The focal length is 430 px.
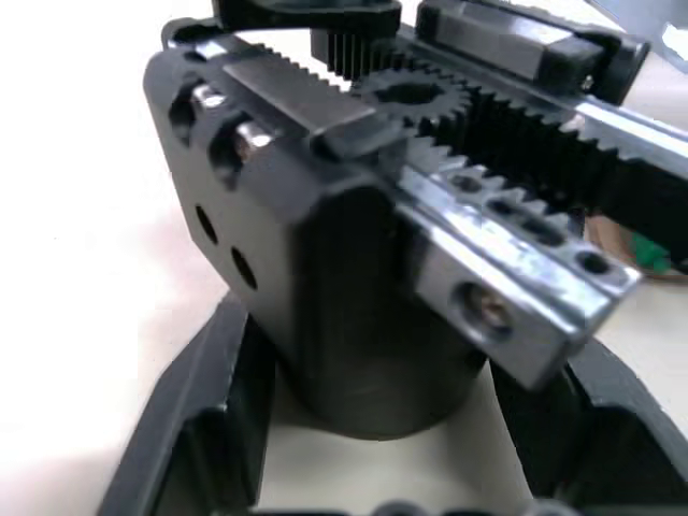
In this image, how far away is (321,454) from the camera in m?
0.082

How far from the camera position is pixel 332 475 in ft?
0.260

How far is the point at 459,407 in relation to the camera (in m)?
0.088

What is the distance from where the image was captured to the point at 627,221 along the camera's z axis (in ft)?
0.175

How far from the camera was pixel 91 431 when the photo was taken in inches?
3.23

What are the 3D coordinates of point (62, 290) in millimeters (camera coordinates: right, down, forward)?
(-69, 8, 102)

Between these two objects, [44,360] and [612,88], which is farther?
[44,360]

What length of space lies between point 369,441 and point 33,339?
7.8cm

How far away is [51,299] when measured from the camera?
0.101 metres

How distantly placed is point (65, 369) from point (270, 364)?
5.0 cm

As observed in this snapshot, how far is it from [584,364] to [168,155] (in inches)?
2.82

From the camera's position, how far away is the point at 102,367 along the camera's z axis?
0.298 ft

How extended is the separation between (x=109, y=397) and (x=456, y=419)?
7.2 centimetres

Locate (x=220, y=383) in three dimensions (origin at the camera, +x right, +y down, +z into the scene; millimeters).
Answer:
(-18, 18, 61)

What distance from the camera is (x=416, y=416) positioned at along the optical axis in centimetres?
7.4

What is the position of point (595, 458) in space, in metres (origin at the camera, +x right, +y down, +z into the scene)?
(0.037, 0.030, 0.062)

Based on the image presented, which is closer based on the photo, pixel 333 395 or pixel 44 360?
pixel 333 395

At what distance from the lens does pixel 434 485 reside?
79 mm

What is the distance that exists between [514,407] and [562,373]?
0.61 inches

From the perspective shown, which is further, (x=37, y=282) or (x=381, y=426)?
(x=37, y=282)
